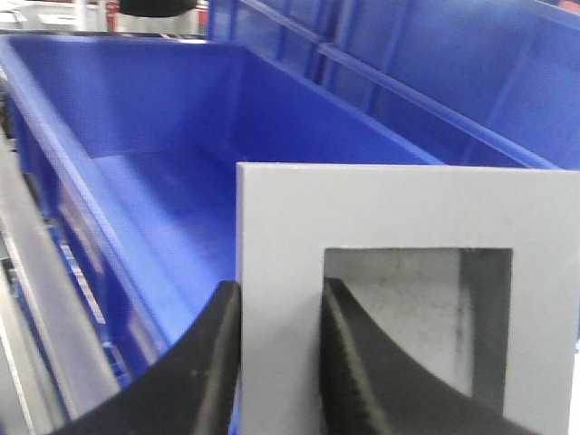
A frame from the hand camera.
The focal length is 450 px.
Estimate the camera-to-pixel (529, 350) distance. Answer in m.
0.114m
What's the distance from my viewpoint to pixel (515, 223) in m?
0.111m
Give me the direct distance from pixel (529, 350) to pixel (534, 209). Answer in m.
0.036m
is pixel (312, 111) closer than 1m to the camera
yes
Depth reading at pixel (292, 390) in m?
0.105m
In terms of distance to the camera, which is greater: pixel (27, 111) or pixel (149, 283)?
pixel (27, 111)
